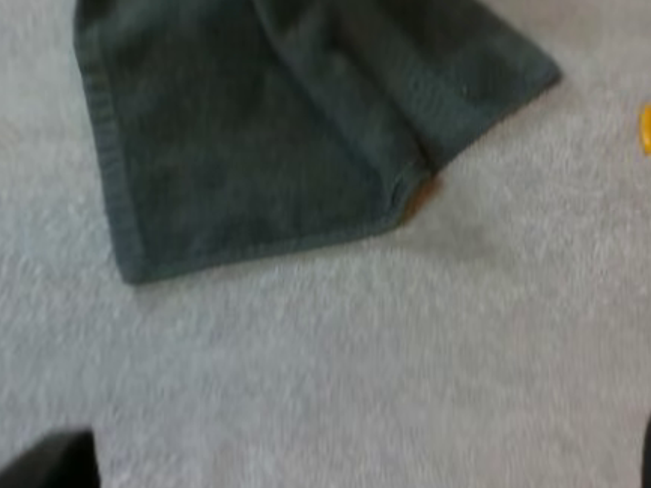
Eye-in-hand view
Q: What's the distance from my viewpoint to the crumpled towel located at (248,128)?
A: Around 442 mm
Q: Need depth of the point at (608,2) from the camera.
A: Around 468 mm
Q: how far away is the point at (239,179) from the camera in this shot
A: Around 435 mm
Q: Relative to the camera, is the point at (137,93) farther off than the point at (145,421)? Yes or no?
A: Yes
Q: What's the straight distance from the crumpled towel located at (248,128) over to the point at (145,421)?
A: Around 146 mm
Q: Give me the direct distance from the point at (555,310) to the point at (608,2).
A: Around 171 mm
